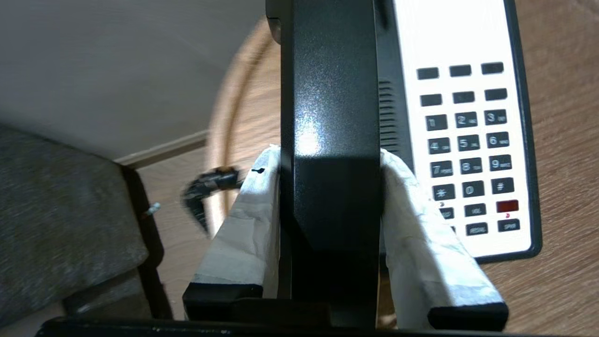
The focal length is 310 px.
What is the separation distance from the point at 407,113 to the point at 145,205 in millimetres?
792

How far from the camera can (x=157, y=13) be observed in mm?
341

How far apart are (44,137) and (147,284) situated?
17.78 inches

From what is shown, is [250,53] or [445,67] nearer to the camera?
[445,67]

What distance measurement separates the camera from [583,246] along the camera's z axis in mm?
231

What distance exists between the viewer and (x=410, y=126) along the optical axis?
0.19m

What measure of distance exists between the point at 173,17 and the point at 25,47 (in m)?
0.16

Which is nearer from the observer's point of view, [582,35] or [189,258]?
[582,35]

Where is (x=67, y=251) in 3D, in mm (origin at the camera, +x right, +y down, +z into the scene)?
(-339, 114, 442)

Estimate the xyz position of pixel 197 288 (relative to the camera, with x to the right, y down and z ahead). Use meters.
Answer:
(-0.023, 0.026, 0.068)

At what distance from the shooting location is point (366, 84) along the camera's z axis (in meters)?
0.11

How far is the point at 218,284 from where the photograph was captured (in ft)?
0.23

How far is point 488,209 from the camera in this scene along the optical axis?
0.642ft

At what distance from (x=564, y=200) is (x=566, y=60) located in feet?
0.38

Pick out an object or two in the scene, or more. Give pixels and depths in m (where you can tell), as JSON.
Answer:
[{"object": "coiled cord", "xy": [206, 187]}, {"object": "phone handset", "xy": [332, 117], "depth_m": 0.108}]

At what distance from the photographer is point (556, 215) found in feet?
0.76

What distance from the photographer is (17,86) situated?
14.85 inches

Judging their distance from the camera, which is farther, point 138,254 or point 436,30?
point 138,254
